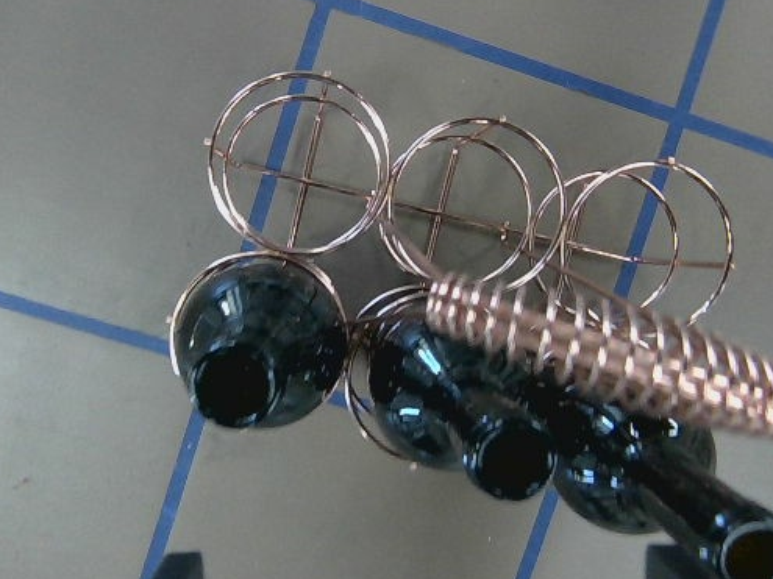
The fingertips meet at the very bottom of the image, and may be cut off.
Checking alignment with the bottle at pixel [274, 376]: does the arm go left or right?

left

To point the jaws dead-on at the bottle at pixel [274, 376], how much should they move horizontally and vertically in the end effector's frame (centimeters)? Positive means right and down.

[-4.0, -3.0]

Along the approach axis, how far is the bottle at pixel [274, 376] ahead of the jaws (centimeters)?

6.3

